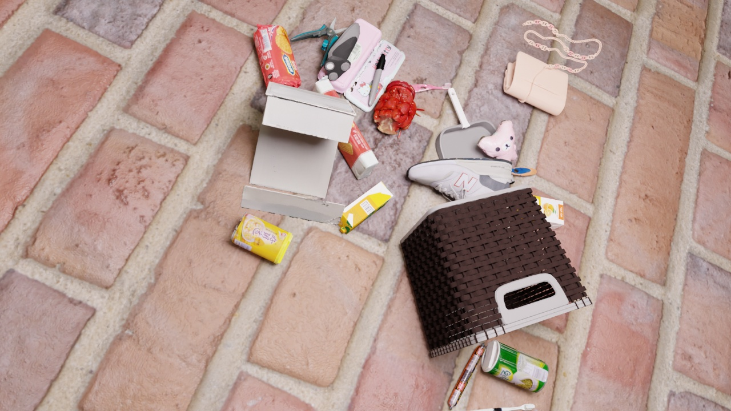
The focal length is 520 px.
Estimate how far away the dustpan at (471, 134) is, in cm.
123.3
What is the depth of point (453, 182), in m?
1.097
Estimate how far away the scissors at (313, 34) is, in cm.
119.3
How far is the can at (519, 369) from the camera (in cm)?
106.6
